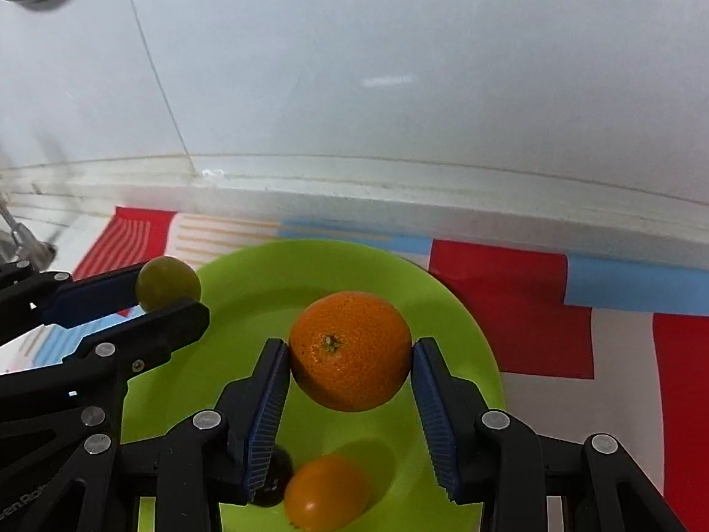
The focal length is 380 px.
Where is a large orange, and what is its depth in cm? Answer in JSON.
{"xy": [349, 340], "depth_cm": 11.0}
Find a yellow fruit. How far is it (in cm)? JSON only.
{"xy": [329, 491], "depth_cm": 12.4}
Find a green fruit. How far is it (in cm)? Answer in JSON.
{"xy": [167, 279], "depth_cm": 14.4}
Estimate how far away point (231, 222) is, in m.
0.27
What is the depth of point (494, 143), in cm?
19.3
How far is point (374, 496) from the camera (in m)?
0.14
